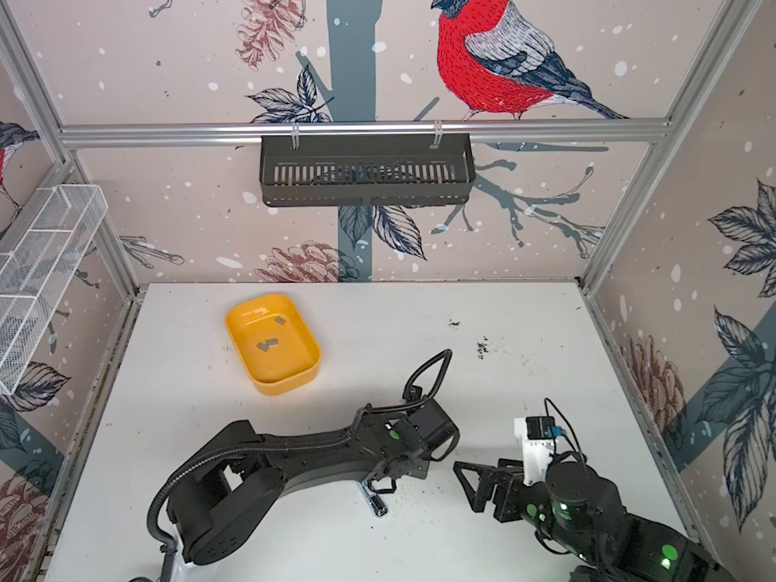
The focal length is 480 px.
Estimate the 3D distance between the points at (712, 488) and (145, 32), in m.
1.281
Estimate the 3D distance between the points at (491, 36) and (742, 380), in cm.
71.4
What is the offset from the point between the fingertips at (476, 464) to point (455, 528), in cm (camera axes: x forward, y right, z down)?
10.7, -0.6, 14.5
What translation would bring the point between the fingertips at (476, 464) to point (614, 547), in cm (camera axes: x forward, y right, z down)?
-21.1, 9.0, 3.1
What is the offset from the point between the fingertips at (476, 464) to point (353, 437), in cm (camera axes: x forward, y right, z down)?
-14.4, -19.5, -7.4
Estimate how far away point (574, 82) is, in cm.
89.7
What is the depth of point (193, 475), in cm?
50.7
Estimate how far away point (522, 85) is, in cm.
90.7
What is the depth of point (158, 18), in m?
0.819
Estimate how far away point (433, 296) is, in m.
1.237
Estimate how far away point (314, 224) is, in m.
1.144
